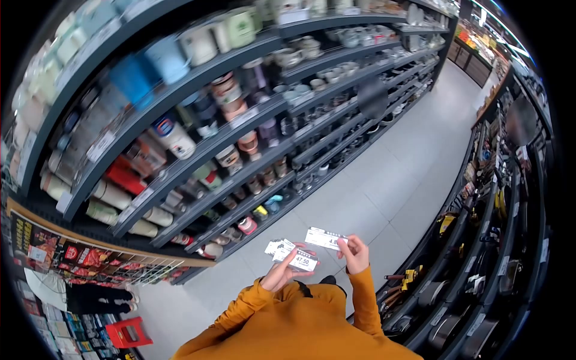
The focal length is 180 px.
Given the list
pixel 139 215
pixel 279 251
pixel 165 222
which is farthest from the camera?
pixel 165 222

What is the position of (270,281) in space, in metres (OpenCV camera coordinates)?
(-0.015, 0.216, 0.370)

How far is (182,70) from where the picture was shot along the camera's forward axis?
351 millimetres

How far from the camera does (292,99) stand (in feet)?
2.17

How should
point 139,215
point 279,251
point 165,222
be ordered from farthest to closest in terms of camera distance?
point 165,222
point 139,215
point 279,251

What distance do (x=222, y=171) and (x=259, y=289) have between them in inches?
22.51

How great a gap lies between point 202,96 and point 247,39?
25.8cm

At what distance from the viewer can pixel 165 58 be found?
0.30 m

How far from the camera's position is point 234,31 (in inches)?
13.17

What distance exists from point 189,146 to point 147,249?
0.85m

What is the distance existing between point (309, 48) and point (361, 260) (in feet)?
2.24

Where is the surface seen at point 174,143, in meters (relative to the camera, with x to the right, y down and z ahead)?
(-0.321, -0.124, 0.496)

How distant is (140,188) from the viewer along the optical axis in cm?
50.4

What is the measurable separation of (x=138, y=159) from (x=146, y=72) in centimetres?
30.3

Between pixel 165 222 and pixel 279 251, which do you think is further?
pixel 165 222

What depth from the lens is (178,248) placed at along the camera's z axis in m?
1.02

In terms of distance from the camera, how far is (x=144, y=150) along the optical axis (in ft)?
1.60

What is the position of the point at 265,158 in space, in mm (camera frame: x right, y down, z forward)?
(-58, -119, 852)

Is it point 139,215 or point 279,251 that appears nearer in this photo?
point 279,251

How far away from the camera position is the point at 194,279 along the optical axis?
147.6 centimetres

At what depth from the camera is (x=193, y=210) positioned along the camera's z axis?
0.80m

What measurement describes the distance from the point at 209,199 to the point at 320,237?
0.58 m
